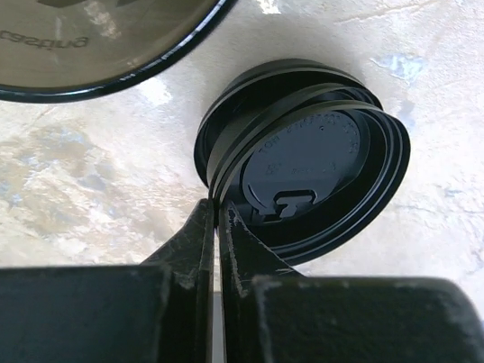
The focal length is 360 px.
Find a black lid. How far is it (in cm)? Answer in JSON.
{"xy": [298, 146], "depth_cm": 15.9}
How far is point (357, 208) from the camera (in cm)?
17.8
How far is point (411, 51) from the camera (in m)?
0.167
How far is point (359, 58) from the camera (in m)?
0.167
